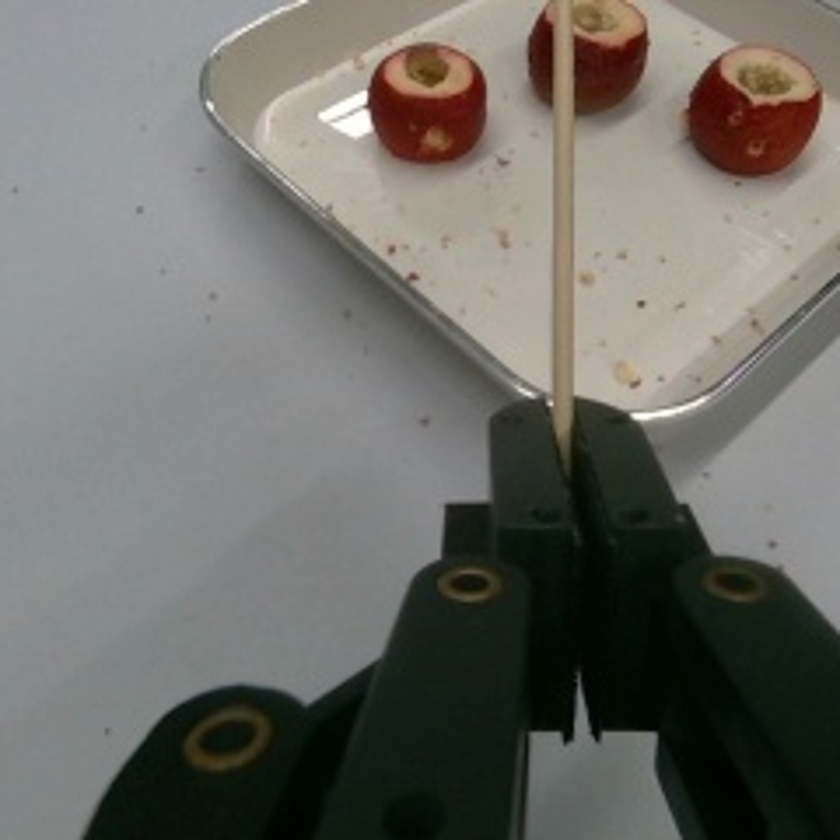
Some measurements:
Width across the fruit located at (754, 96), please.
About 3 centimeters.

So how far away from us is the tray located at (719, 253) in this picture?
About 18 centimeters.

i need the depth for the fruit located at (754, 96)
About 18 centimeters.

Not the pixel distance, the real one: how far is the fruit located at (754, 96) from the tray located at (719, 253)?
About 4 centimeters.

